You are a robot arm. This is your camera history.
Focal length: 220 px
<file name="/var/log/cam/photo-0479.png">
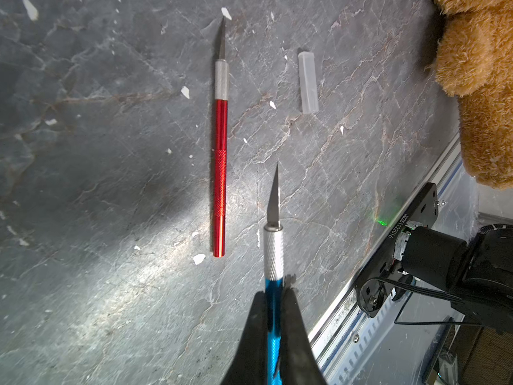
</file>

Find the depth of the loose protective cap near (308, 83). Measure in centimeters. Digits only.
15.1
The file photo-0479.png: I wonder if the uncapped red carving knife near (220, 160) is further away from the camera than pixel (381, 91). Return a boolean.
False
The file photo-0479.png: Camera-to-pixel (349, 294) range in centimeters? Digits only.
25.2
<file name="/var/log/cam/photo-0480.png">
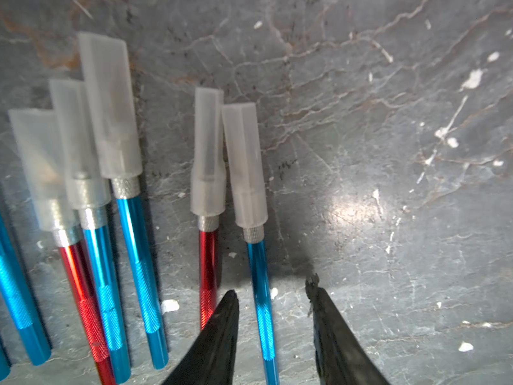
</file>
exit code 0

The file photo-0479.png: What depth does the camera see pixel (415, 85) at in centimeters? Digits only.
23.8
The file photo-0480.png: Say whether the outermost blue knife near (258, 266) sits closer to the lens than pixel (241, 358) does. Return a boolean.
True
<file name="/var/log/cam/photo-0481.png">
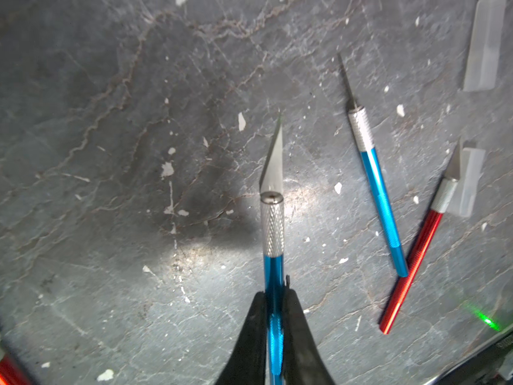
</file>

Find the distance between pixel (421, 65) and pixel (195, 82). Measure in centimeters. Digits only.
10.9
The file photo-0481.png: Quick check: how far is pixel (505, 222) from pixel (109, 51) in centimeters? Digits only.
26.8
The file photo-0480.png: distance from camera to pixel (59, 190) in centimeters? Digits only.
8.5
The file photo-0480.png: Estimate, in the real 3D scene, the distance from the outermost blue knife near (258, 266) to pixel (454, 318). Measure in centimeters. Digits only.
10.4
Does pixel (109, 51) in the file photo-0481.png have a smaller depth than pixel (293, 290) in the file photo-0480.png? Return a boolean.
True
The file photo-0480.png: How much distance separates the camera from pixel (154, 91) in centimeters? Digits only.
7.6
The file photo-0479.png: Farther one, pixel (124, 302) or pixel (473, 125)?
pixel (473, 125)
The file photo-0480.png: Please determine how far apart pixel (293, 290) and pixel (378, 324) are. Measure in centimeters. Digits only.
4.8
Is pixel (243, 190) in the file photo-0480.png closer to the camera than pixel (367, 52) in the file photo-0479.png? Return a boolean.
True
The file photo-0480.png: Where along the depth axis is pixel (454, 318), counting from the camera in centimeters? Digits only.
10.3
